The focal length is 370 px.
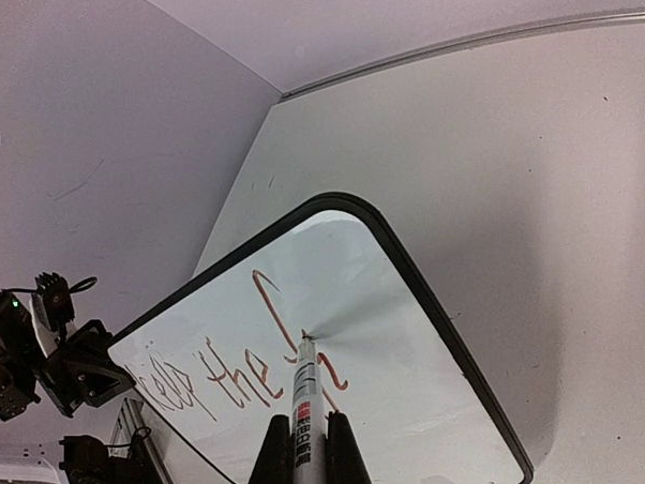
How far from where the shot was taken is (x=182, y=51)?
2.102 feet

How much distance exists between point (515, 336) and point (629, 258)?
3.91 inches

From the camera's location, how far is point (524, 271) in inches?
9.80

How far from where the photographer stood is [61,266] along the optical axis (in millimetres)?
553

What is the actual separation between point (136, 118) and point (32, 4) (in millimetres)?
330

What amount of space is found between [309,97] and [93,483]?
754 mm

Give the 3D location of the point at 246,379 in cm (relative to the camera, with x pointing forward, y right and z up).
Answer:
(20.7, -4.5, -8.2)

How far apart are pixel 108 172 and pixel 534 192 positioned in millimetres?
656

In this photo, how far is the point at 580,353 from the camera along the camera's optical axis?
19.4cm

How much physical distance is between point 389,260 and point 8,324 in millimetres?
410

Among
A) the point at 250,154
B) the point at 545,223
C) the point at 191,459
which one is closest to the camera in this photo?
the point at 545,223

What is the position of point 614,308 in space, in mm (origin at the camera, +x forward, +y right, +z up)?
(188, 192, -44)

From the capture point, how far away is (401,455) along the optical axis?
18.7 centimetres

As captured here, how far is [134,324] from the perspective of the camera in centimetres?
23.6

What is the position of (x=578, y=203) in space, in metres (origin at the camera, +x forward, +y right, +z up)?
(0.234, 0.194, 0.029)

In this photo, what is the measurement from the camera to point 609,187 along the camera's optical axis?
217 millimetres

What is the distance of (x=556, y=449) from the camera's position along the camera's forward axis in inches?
7.00

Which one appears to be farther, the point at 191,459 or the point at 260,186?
the point at 260,186

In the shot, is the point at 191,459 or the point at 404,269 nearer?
the point at 404,269

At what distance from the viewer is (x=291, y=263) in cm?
15.0

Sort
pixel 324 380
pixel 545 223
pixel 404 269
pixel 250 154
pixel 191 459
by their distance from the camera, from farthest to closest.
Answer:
pixel 250 154 > pixel 191 459 > pixel 545 223 > pixel 324 380 > pixel 404 269

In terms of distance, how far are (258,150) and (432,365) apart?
62.8cm
